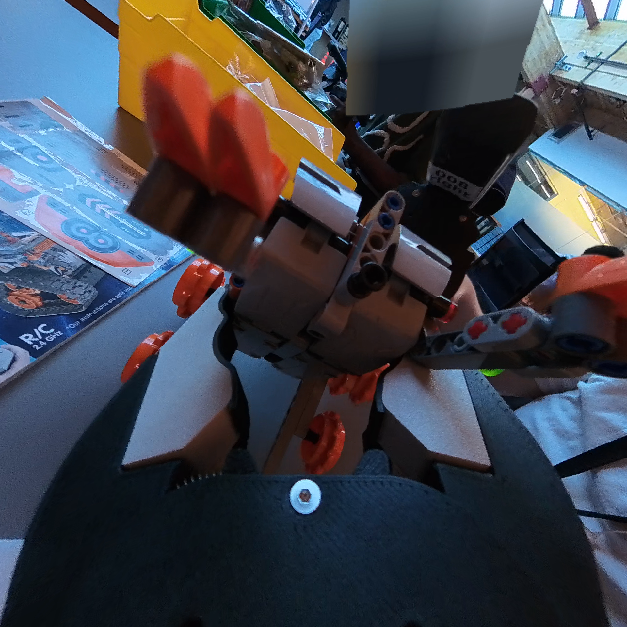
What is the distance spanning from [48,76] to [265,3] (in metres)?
1.389

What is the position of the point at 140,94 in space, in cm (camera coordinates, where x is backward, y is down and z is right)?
(-28.3, -23.5, -18.5)

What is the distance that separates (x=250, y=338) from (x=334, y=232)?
2.35 inches

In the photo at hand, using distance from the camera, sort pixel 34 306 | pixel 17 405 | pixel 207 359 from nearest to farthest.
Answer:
pixel 207 359 → pixel 17 405 → pixel 34 306

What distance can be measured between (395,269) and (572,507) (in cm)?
6.7

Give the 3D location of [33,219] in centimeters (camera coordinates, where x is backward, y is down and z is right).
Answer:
(-17.1, -6.1, -18.2)

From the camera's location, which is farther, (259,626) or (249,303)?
(249,303)

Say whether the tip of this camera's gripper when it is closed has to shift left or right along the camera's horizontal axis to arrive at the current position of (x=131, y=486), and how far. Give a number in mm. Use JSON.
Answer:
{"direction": "left", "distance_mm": 38}

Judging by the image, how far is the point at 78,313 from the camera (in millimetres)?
157

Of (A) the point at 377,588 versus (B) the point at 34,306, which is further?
(B) the point at 34,306

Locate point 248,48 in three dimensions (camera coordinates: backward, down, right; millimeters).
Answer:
(-385, -388, -96)

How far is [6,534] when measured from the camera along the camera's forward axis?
103 mm

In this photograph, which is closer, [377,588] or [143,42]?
[377,588]

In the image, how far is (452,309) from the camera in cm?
9.1

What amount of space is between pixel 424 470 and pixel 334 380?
0.107 metres

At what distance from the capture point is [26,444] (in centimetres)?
11.9

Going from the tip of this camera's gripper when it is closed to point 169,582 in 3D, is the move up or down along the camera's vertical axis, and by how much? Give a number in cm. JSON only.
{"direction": "down", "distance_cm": 5.6}

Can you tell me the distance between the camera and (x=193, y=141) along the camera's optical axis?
49 millimetres

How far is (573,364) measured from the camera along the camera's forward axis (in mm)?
54

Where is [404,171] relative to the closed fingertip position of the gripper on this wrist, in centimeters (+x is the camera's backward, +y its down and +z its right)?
(-68.1, -43.5, 28.9)

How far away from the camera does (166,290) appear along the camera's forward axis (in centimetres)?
20.4

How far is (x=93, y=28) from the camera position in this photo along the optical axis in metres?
0.351

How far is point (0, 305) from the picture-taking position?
13.7 centimetres

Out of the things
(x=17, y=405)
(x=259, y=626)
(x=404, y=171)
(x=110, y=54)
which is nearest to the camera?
(x=259, y=626)

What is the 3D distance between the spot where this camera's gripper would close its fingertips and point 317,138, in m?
0.354

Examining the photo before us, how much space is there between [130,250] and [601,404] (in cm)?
48.5

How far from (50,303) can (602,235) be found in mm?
6831
